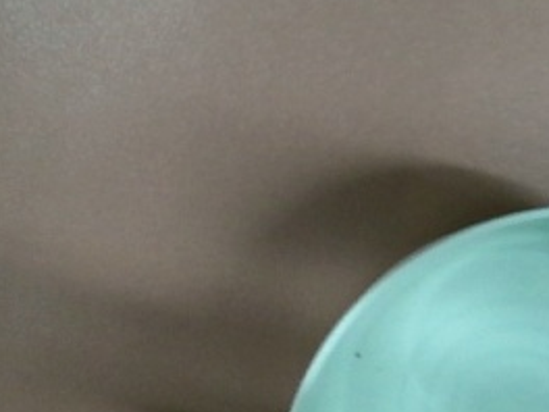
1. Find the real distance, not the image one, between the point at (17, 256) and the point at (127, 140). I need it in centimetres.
About 4.1 cm.
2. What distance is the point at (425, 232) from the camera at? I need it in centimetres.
About 20.0 cm.
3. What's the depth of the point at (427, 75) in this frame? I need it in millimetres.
About 195 mm.
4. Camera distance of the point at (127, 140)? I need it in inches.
About 7.8 in.
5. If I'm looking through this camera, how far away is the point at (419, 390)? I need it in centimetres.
About 20.2 cm.
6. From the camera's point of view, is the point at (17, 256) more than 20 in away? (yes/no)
No.
